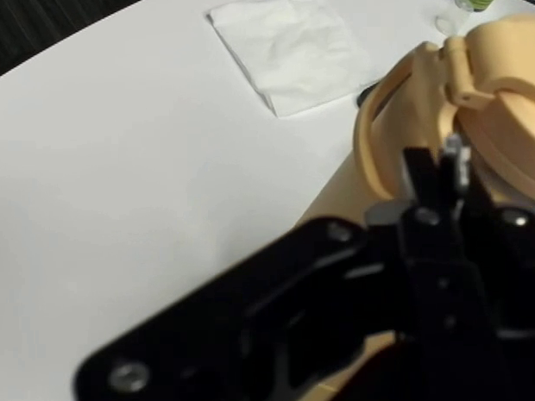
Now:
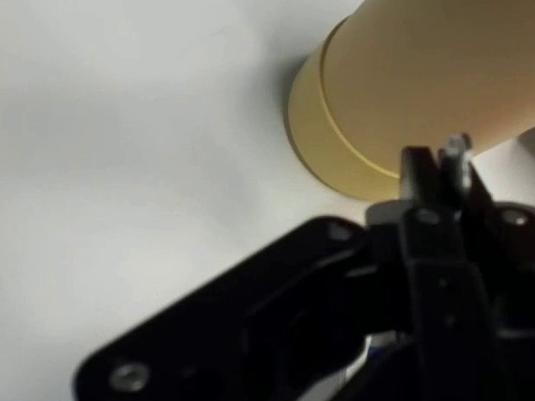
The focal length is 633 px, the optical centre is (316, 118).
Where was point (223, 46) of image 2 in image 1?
[179, 257]
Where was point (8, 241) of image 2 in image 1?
out of view
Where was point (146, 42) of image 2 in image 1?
[105, 257]
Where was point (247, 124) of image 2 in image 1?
hidden
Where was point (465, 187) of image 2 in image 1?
on the gripper
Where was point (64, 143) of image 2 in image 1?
[14, 362]
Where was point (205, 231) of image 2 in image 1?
out of view
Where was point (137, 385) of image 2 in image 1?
on the gripper
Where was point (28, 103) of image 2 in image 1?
out of view
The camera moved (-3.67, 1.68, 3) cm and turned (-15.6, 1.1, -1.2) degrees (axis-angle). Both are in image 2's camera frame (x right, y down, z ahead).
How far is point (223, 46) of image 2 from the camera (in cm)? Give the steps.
Match in image 1: (179, 257)
Lens distortion: small
Without the rotation = (179, 257) rotated by (15.6, -1.1, 1.2) degrees = (168, 80)
Parallax in x = 168 - 223 = -55 px
Pixels from centre = 168 - 316 = -148 px
Depth = (focal length * move right - pixels from centre * move ahead) / parallax = (633 * (-3.67) - (-148) * 3) / (-55) = (-2323.11 - (-444)) / (-55) = -1879.11 / (-55) = 34.2 cm
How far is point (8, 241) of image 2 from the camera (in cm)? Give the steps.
Match in image 1: out of view, so can't triangulate
Estimated depth ~ 26.5 cm
